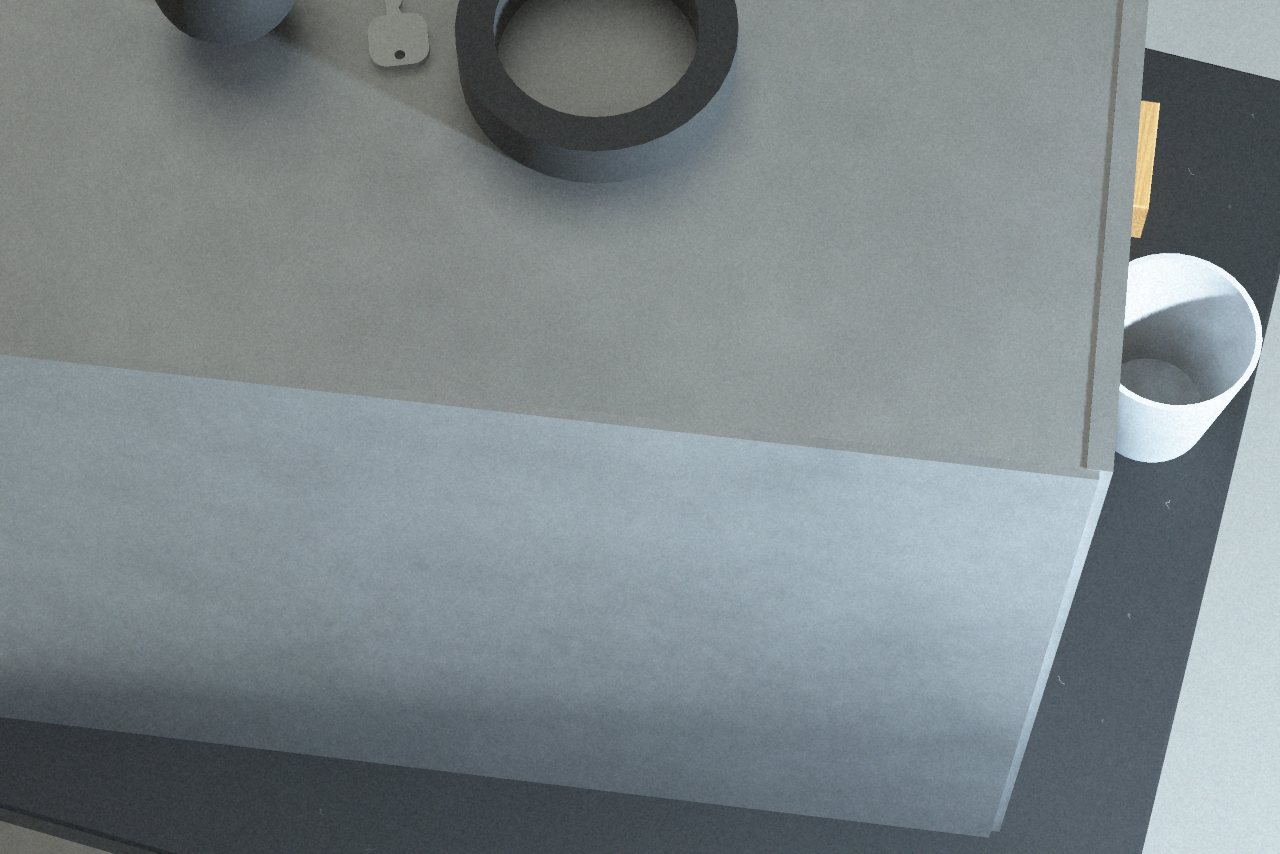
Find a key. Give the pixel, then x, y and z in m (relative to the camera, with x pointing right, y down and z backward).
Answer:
(398, 39), at (-0.091, -0.145, -1.165)

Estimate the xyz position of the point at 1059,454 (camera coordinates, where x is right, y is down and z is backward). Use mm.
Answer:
(148, 10, -1095)

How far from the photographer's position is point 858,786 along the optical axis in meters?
1.441

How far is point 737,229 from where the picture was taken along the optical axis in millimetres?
1134

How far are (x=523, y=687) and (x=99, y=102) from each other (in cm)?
35.3

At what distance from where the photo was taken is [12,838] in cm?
225.1

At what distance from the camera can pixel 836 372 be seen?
1110mm

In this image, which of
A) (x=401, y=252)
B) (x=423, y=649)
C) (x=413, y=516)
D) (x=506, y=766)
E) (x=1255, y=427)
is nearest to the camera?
(x=401, y=252)

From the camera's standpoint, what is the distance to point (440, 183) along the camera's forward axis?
1143 mm

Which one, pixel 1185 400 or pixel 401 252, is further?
pixel 1185 400

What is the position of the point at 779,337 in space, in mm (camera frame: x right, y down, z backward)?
(50, -32, -1116)

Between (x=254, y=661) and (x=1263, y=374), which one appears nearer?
(x=254, y=661)

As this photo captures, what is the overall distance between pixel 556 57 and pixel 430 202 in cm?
7.6

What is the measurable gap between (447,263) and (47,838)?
4.035 feet

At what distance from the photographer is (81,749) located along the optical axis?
1510 millimetres

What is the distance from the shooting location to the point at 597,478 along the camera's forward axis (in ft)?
3.769

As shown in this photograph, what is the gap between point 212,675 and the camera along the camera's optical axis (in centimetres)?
141.6

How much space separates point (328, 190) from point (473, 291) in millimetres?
69
